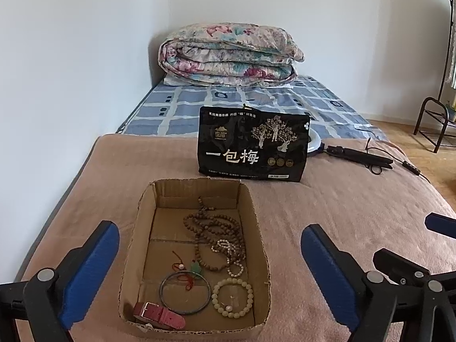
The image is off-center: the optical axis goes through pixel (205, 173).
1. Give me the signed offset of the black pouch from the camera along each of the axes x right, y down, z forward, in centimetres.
(9.6, -2.4, 51.4)
